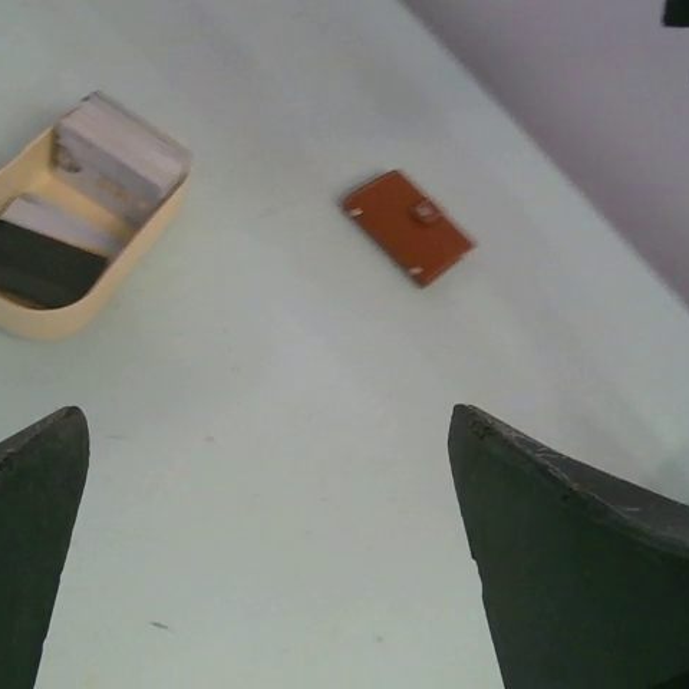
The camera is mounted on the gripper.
Input: For this image, determine the depth of the beige oval tray at (27,175). Round it.
Output: 17 in
Input: depth of the card holder at (391,208)
Round it.
Output: 21 in
Input: Tell me how far it is between the beige oval tray at (27,175) and the card holder at (391,208). Round it.
Output: 12 in
